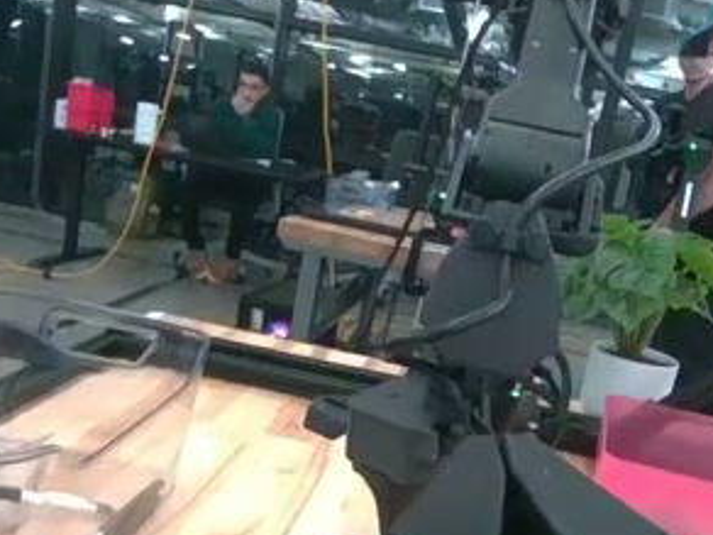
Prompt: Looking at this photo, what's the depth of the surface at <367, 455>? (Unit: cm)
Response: The surface at <367, 455> sits about 39.1 cm away.

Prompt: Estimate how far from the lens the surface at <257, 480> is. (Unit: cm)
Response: About 60.6 cm.

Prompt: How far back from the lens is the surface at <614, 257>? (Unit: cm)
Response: 79.5 cm from the camera.

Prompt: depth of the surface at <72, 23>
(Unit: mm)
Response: I'd estimate 4699 mm.

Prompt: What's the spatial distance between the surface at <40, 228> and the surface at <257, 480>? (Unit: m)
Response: It's about 4.484 m.

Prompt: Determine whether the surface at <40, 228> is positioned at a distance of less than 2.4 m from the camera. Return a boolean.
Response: False

